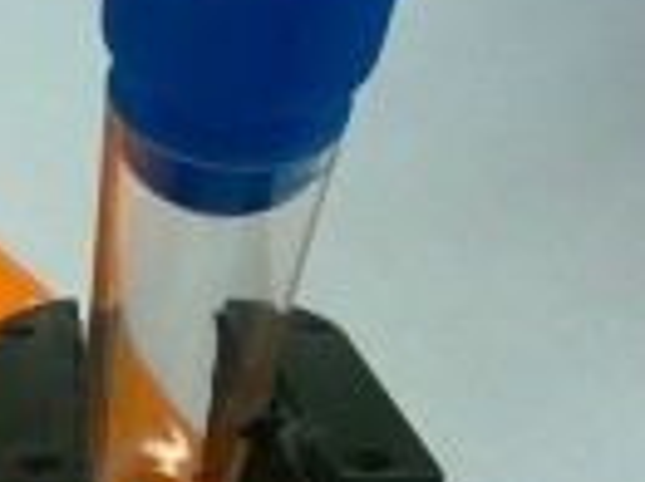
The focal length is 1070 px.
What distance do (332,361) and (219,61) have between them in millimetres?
45

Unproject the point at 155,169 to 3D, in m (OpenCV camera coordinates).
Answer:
(-0.009, -0.004, 0.060)

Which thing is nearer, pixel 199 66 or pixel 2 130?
pixel 199 66

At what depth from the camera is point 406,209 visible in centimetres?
22.6

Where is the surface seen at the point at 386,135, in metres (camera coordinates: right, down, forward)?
(0.012, -0.022, 0.242)

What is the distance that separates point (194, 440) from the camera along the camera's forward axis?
0.078 m

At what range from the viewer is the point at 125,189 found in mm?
63

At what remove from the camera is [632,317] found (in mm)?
214

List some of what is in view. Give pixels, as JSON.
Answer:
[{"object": "clear tube", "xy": [189, 297]}]

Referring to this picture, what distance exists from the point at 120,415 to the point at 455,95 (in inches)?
7.48

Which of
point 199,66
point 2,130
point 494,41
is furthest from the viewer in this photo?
point 494,41

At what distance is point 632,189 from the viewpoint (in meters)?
0.242

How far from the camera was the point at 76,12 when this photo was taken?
25.8 centimetres

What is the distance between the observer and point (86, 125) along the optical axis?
0.229 m

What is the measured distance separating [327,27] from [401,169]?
18.2cm

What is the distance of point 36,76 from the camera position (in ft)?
0.781

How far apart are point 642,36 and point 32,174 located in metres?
0.153

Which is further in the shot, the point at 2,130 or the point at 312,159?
the point at 2,130
